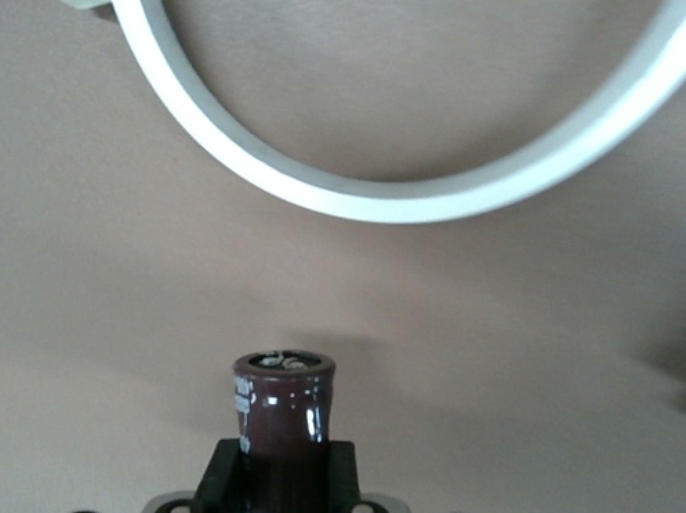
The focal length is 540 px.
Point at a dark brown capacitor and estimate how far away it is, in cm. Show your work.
Position in the image: (283, 421)
Edges: (246, 467), (326, 467)
Size in pixels = 326 − 246 = 80 px
Physical size ≈ 2.2 cm
Distance from the camera = focal length × physical size / size in pixels = 540 × 2.2 / 80 = 14.8 cm
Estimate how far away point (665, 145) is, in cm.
15.5
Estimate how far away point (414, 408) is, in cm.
20.1
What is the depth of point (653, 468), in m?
0.19
